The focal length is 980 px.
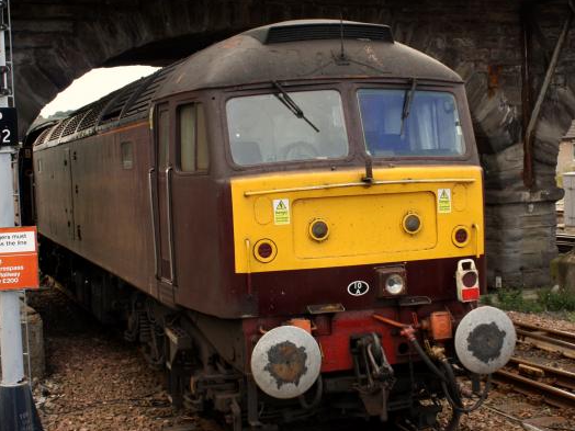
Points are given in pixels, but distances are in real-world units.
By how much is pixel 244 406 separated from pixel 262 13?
8885 mm

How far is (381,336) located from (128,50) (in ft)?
28.9

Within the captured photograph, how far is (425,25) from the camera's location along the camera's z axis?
1575 cm

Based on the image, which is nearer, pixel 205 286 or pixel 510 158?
pixel 205 286

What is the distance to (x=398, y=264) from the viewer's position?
6.73 meters

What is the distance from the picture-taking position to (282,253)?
6490 millimetres

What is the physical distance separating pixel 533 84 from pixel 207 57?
10.7 metres

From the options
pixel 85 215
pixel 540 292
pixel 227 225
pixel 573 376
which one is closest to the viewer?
pixel 227 225

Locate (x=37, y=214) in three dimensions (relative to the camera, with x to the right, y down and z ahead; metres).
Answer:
(-4.55, -0.02, 18.16)

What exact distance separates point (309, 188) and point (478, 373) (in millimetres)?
1729

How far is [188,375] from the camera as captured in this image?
813 centimetres

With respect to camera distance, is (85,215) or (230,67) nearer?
(230,67)

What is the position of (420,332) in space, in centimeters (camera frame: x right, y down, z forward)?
(93, 82, 675)

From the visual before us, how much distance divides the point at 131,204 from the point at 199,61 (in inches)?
77.4

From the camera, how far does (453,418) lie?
6824 millimetres

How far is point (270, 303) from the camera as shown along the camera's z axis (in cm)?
649

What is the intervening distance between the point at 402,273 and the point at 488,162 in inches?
413

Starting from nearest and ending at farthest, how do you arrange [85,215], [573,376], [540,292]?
[573,376], [85,215], [540,292]

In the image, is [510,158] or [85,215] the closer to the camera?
[85,215]

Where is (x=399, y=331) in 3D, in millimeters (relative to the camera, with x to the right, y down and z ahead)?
(772, 800, 6674)

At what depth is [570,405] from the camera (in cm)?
868

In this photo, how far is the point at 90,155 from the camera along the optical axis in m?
11.0

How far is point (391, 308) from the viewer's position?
6.74 m
